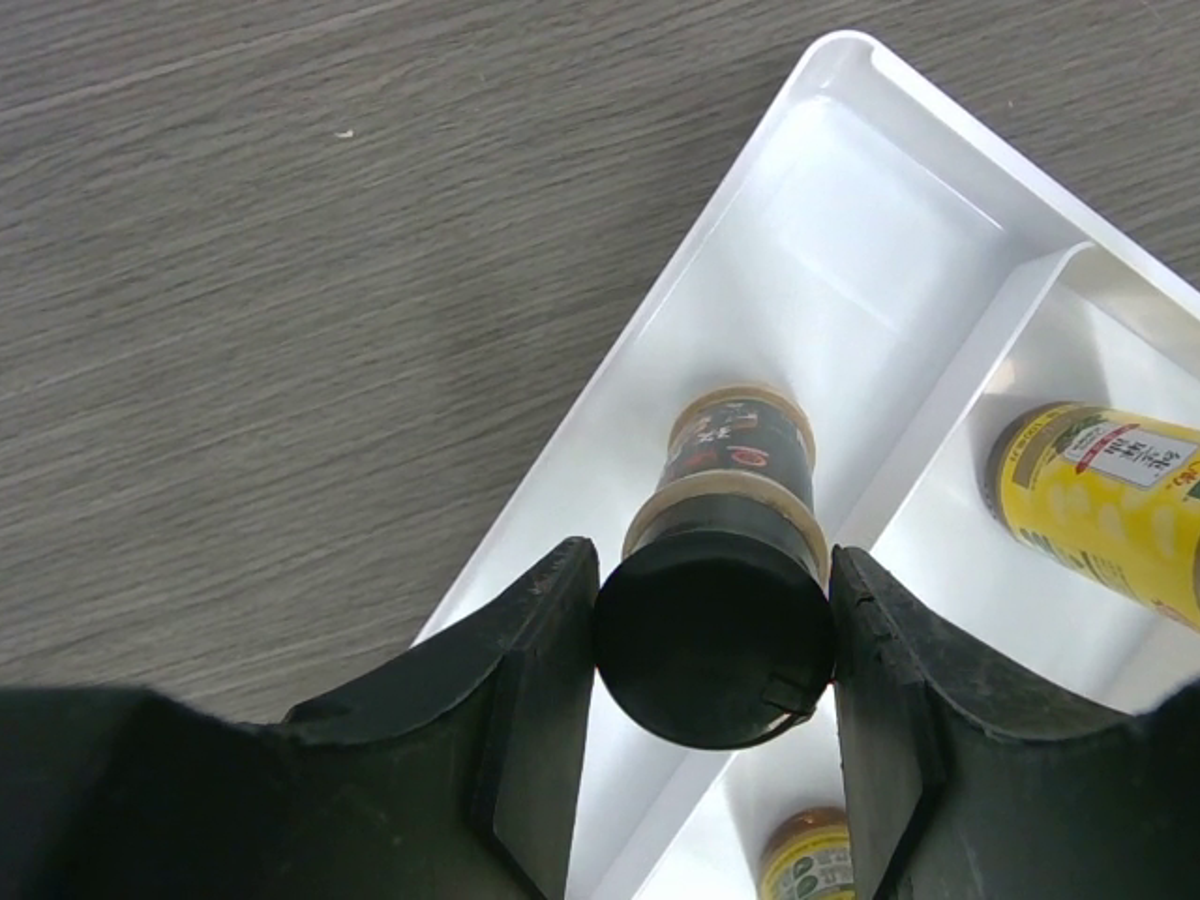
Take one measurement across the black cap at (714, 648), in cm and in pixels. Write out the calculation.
Real size: about 3.5 cm
Endpoints: (714, 531), (714, 749)
Size in pixels = 749 - 531 = 218 px
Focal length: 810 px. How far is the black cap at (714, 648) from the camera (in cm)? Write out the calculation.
Distance from the camera = focal length * real size / size in pixels = 810 * 3.5 / 218 = 13.0 cm
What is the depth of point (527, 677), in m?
0.09
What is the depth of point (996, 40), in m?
0.23
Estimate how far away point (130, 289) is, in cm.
22.6
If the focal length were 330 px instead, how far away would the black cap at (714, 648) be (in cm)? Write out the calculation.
Distance from the camera = focal length * real size / size in pixels = 330 * 3.5 / 218 = 5.3 cm
